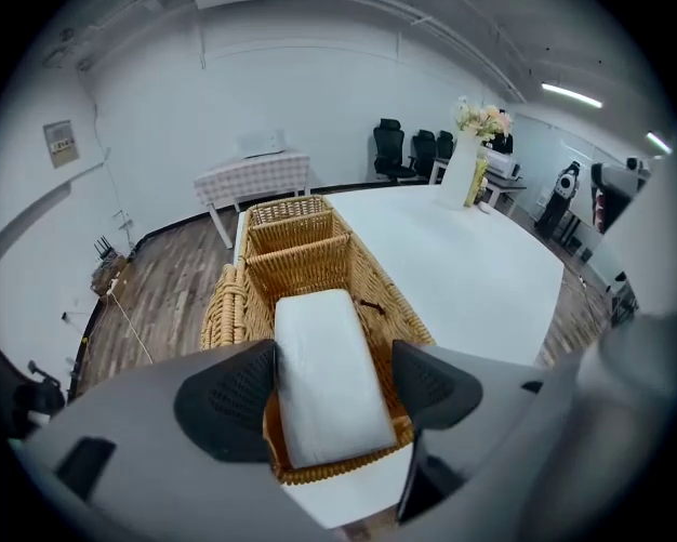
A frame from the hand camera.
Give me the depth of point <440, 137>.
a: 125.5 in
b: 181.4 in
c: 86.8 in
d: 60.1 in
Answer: c
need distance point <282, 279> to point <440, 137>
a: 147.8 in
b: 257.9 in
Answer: a
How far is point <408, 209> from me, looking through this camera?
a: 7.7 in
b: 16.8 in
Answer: b
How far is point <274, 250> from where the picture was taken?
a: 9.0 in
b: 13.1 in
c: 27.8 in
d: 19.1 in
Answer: a
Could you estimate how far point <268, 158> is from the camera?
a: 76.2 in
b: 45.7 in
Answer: b
